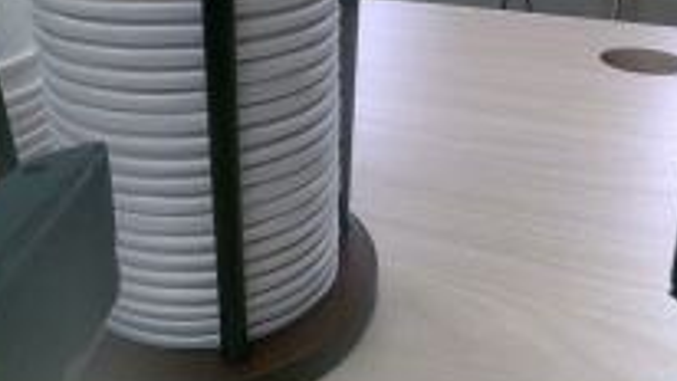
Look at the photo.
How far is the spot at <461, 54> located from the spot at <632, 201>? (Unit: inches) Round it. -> 7 inches
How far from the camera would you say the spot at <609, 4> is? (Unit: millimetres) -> 1549 millimetres
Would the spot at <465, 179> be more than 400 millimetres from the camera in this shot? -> No
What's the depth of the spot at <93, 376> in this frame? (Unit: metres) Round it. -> 0.18 metres
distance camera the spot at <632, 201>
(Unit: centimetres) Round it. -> 27 centimetres
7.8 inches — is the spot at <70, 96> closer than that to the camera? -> Yes
